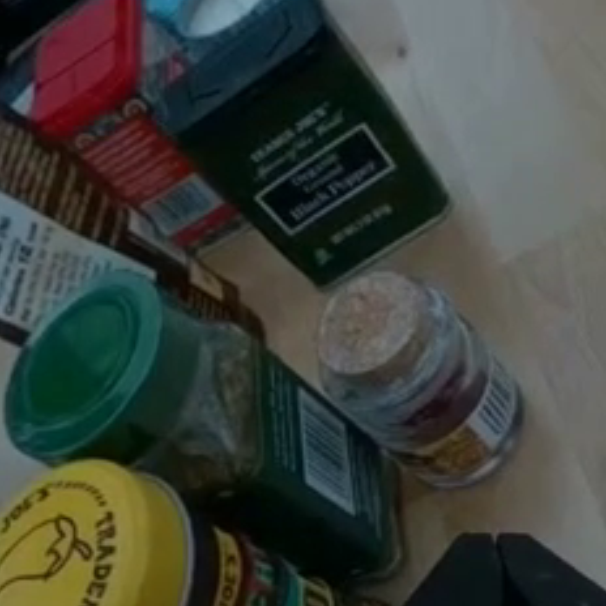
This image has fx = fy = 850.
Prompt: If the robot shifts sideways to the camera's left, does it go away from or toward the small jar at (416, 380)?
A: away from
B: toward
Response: A

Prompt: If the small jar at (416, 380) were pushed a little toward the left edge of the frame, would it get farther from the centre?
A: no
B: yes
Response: A

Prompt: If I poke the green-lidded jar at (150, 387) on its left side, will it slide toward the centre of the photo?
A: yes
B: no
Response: A

